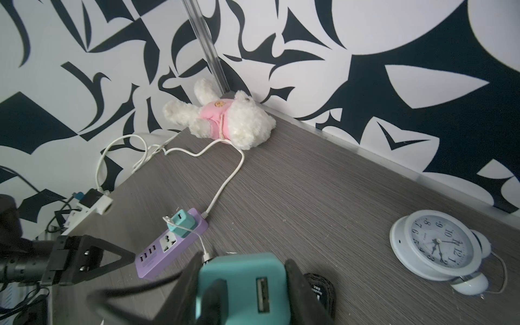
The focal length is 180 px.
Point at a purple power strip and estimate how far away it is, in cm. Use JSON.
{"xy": [152, 262], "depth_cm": 37.3}
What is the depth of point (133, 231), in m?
0.47
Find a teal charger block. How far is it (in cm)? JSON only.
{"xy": [253, 275], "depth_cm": 7.8}
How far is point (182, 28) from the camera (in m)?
0.55
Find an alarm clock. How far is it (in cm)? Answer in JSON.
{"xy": [439, 249], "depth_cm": 24.5}
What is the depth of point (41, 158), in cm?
47.8
